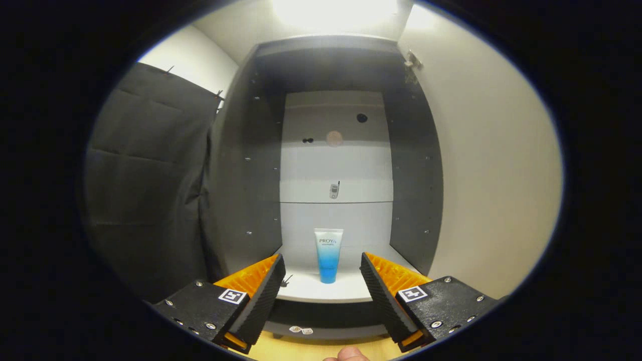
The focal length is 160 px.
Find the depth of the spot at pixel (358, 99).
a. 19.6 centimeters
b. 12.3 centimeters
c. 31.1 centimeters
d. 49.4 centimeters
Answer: d.
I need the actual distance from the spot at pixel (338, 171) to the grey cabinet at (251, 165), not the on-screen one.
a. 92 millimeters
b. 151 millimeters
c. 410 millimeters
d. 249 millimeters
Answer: d.
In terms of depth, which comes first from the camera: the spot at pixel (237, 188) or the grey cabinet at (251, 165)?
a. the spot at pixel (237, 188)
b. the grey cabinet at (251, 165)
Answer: a.
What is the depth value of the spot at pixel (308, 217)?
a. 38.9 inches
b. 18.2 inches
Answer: b.
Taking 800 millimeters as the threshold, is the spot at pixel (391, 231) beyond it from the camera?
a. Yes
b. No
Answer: b.
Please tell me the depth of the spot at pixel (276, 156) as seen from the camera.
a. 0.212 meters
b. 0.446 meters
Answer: b.
